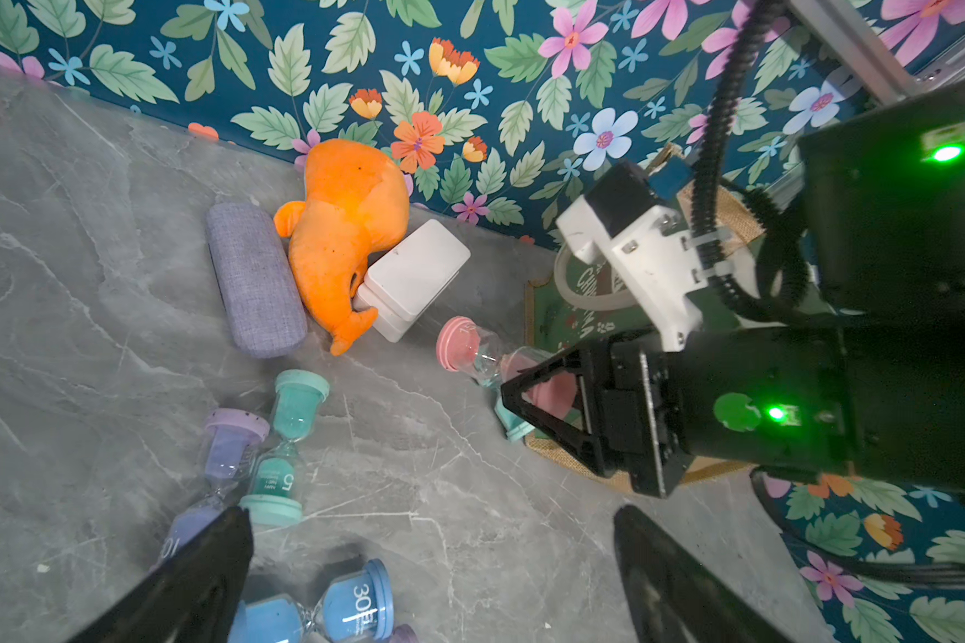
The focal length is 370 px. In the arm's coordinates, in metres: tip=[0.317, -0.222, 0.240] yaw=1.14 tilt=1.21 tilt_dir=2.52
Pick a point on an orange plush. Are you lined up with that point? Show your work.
Orange plush: at (344, 234)
Going straight down, the gripper lands at: (291, 595)
Error right in the picture ≈ -0.025 m (as if seen from straight overhead; perspective puts the point's pixel right of the landing spot)
Error up in the picture ≈ 0.265 m
Picture right, in the arm's axes = (cos(yaw), sin(yaw)) = (cos(1.14), sin(1.14)) = (0.418, 0.909)
Picture up, in the arm's axes = (-sin(yaw), cos(yaw)) = (-0.909, 0.418)
Move = error right * picture right + error up * picture up = -0.025 * (0.418, 0.909) + 0.265 * (-0.909, 0.418) = (-0.251, 0.088) m
Target = tip + move = (0.317, -0.222) + (-0.251, 0.088) = (0.066, -0.134) m
Distance to move = sqrt((-0.251)^2 + 0.088^2) = 0.266 m
Lined up (within 0.02 m)? 0.266 >= 0.02, so no
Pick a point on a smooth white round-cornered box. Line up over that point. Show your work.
Smooth white round-cornered box: at (413, 274)
Going straight down, the gripper lands at: (291, 595)
Error right in the picture ≈ 0.052 m
Error up in the picture ≈ 0.257 m
Picture right, in the arm's axes = (cos(yaw), sin(yaw)) = (cos(1.14), sin(1.14)) = (0.418, 0.909)
Picture up, in the arm's axes = (-sin(yaw), cos(yaw)) = (-0.909, 0.418)
Move = error right * picture right + error up * picture up = 0.052 * (0.418, 0.909) + 0.257 * (-0.909, 0.418) = (-0.212, 0.155) m
Target = tip + move = (0.317, -0.222) + (-0.212, 0.155) = (0.105, -0.067) m
Distance to move = sqrt((-0.212)^2 + 0.155^2) = 0.263 m
Lined up already (within 0.02 m)? 0.263 >= 0.02, so no
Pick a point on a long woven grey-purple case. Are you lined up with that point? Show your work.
Long woven grey-purple case: at (256, 280)
Going straight down, the gripper lands at: (291, 595)
Error right in the picture ≈ -0.085 m
Error up in the picture ≈ 0.204 m
Picture right, in the arm's axes = (cos(yaw), sin(yaw)) = (cos(1.14), sin(1.14)) = (0.418, 0.909)
Picture up, in the arm's axes = (-sin(yaw), cos(yaw)) = (-0.909, 0.418)
Move = error right * picture right + error up * picture up = -0.085 * (0.418, 0.909) + 0.204 * (-0.909, 0.418) = (-0.221, 0.008) m
Target = tip + move = (0.317, -0.222) + (-0.221, 0.008) = (0.096, -0.214) m
Distance to move = sqrt((-0.221)^2 + 0.008^2) = 0.221 m
Lined up (within 0.02 m)? 0.221 >= 0.02, so no
